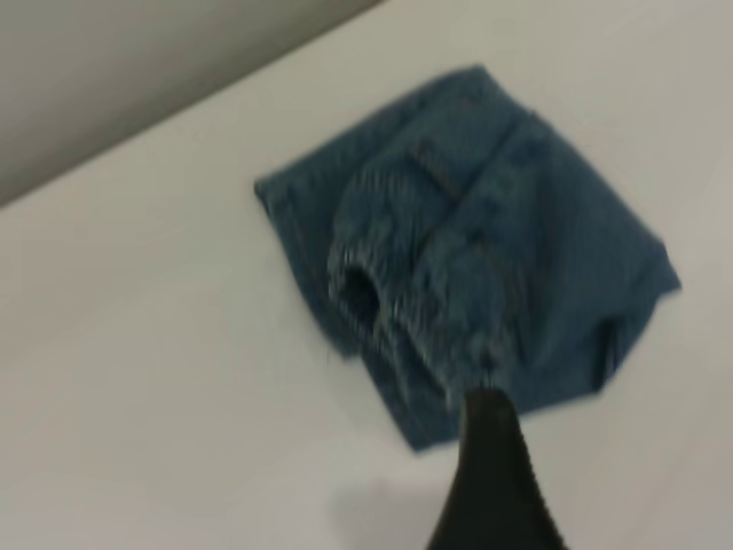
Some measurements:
Q1. what depth is the pants at
Give it in centimetres. Reply in plain English.
A1. 59.0cm, roughly.

Q2. Does the pants measure less than 20cm from side to side?
A2. No.

Q3. What's the depth of the table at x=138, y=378 in this frame, in centimetres? Reply in plain English.
A3. About 59.1cm.

